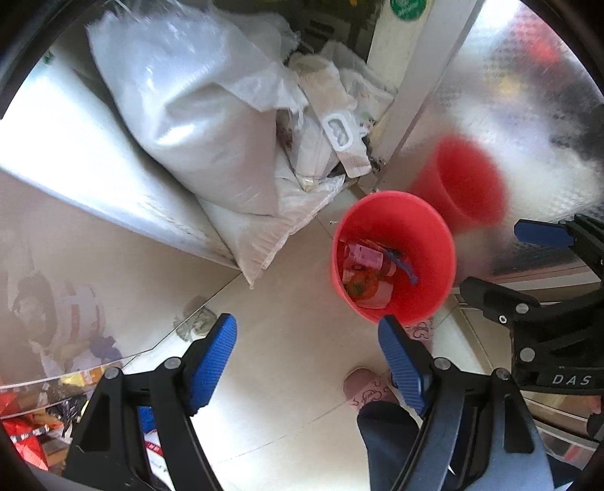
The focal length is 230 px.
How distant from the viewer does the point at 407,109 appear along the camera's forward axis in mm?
260

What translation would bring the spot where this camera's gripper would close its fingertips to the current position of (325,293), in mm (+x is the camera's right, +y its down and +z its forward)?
(53, 67, 449)

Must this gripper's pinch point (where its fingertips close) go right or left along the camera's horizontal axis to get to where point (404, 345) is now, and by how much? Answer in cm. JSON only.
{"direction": "right", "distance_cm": 4.1}

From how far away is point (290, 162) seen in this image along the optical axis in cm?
44.1

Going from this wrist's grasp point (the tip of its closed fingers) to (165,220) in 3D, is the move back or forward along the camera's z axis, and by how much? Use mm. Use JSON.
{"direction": "forward", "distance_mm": 76}

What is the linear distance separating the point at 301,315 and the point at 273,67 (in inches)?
20.60

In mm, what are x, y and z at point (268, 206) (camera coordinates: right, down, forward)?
(-70, -88, 427)

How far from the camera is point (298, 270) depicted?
1.934ft

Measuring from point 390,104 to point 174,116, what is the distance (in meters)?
0.290

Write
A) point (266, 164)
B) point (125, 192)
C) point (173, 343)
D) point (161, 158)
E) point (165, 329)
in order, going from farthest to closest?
point (173, 343) > point (165, 329) > point (266, 164) > point (161, 158) > point (125, 192)

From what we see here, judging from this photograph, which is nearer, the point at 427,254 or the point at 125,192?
the point at 125,192

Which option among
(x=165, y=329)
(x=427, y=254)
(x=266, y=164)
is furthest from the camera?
(x=165, y=329)

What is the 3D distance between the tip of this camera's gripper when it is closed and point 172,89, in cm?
21.5

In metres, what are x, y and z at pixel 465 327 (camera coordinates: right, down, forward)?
(0.476, 0.219, 0.541)

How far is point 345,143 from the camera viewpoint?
0.382 m

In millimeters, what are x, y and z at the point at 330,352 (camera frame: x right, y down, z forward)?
(66, 254, 555)

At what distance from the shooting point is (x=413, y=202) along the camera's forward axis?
0.360 m

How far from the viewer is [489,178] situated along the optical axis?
9.03 inches

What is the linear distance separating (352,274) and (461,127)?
0.374 metres

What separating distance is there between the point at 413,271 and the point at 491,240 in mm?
195

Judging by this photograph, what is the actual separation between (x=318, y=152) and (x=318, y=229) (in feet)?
0.804

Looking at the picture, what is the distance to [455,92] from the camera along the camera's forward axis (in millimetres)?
183

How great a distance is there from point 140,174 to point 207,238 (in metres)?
0.154

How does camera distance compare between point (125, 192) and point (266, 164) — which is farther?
point (266, 164)

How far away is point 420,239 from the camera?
0.421 metres

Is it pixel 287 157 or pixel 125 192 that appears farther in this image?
pixel 287 157

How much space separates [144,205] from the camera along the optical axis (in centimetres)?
17.3
